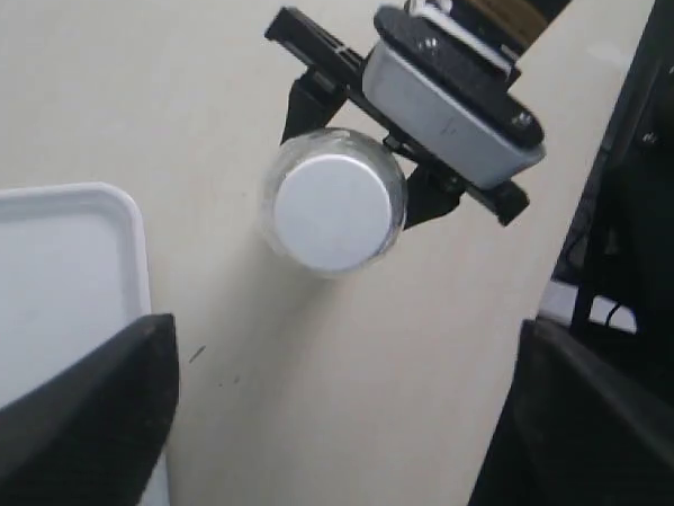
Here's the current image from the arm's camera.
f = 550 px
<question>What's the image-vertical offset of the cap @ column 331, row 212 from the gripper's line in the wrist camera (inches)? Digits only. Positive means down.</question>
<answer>-0.2</answer>
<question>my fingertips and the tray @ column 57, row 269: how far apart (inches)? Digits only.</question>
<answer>12.5</answer>
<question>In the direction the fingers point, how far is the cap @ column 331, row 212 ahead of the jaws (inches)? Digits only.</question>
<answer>3.0</answer>
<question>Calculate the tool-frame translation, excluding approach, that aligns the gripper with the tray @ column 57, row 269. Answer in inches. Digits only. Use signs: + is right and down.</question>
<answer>-7.6, 3.7</answer>
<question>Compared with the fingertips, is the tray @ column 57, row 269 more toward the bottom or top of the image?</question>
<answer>top</answer>
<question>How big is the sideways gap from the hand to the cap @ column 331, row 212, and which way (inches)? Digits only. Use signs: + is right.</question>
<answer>-0.3</answer>
